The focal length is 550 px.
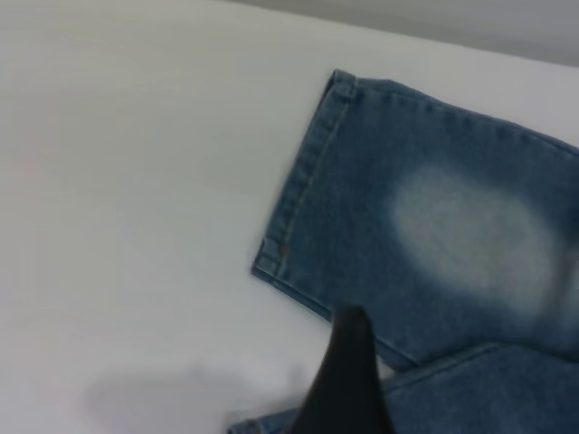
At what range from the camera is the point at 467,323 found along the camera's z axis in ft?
1.30

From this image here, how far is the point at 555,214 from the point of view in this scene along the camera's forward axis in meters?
0.44

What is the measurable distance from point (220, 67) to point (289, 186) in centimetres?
11.5

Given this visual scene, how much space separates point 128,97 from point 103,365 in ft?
0.65

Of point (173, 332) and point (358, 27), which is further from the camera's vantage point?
point (358, 27)

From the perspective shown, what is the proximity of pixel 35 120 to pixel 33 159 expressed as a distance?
3.1 centimetres

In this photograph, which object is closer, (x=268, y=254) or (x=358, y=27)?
(x=268, y=254)

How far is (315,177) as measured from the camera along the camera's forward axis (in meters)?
0.42

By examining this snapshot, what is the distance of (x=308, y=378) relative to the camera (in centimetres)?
37.8

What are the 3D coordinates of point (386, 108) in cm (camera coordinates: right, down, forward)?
(7.3, -9.2, 44.6)

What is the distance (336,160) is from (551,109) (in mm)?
209

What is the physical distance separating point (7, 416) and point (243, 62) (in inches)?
11.86

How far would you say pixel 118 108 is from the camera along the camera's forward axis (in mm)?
416

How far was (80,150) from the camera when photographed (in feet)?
1.31

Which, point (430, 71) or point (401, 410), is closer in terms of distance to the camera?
point (401, 410)

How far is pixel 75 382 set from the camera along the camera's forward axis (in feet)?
1.15

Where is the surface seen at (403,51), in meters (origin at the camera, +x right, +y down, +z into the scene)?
(0.094, -0.149, 0.482)

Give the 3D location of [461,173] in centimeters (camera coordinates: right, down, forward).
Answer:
(13.1, -4.0, 43.9)

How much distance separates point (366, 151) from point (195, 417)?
0.23m

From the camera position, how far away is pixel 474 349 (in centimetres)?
38.3

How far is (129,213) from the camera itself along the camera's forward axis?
392 millimetres
